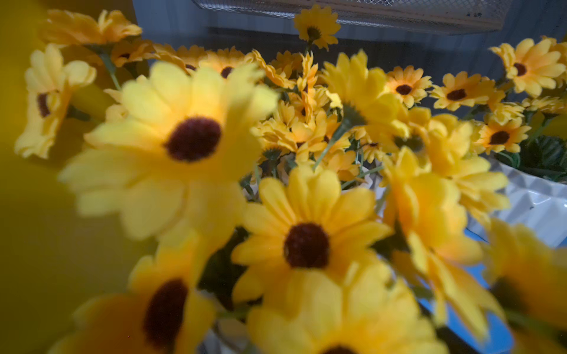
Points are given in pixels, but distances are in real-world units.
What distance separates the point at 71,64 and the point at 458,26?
1.311 ft

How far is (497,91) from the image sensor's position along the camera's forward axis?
0.421ft

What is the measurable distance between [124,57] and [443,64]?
52.3 centimetres

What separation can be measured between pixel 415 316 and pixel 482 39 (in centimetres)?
56.9

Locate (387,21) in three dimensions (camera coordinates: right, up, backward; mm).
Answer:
(133, 187, -254)

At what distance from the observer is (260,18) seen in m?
0.30

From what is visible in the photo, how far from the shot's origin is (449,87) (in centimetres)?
15.1

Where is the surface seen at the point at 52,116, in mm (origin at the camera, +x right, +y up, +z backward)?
(-86, 21, -74)

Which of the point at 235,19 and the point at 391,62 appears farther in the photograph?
the point at 391,62

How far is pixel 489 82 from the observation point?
0.443ft

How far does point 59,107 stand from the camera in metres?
0.07

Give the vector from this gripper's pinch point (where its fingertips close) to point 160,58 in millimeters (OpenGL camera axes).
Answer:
(-72, 116, -21)

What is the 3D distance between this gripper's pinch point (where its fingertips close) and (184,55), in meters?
0.15

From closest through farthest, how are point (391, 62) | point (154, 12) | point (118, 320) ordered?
point (118, 320) < point (154, 12) < point (391, 62)

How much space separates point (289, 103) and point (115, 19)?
98mm

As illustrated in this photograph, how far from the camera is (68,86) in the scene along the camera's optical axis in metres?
0.08

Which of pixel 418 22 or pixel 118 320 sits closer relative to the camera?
pixel 118 320

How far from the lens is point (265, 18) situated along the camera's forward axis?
0.990ft

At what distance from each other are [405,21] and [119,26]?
30.6cm

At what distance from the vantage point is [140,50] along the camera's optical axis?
109 millimetres

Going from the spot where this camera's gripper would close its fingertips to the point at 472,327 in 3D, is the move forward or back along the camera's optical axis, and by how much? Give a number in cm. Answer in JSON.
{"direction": "back", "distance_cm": 5.0}

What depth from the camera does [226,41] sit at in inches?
12.19

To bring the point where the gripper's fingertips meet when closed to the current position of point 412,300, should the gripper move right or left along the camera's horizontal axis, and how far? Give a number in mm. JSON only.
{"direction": "right", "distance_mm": 31}

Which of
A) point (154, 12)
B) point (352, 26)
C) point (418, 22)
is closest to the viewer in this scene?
point (418, 22)

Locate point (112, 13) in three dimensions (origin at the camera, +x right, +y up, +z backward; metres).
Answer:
(-0.079, 0.071, -0.092)

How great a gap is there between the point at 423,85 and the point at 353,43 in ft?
0.81

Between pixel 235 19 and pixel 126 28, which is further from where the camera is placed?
pixel 235 19
